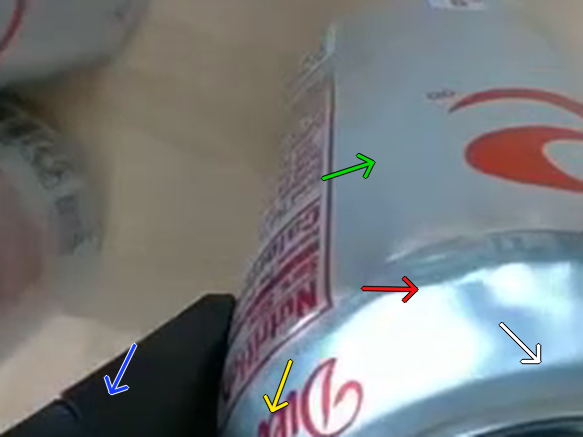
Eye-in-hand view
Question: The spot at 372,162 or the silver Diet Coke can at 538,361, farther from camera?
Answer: the spot at 372,162

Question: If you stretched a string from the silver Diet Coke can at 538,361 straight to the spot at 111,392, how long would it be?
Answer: 39 mm

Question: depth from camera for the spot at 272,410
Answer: 75 mm

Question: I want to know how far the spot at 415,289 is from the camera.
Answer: 71 mm

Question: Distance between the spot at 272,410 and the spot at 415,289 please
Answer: 17 mm

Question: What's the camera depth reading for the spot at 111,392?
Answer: 79 mm

